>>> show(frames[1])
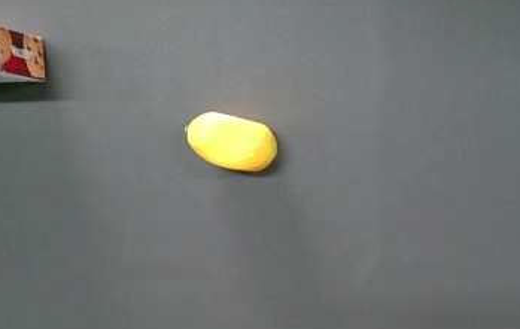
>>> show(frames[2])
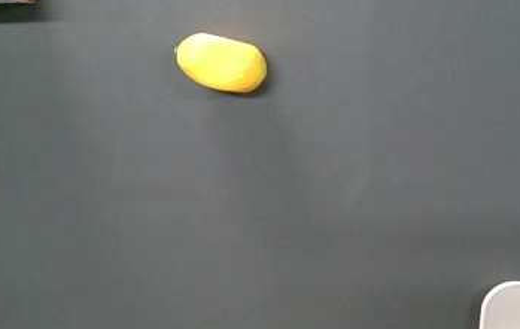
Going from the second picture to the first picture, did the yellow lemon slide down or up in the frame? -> down
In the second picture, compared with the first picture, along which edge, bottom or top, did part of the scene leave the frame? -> top
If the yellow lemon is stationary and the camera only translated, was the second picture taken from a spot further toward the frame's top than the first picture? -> no
